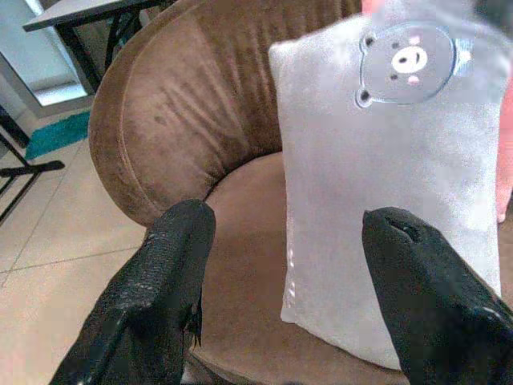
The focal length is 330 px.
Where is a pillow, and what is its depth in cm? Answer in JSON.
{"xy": [390, 95], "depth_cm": 31.9}
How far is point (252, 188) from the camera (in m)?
0.704
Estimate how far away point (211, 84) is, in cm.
67.3
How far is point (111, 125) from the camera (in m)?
0.576
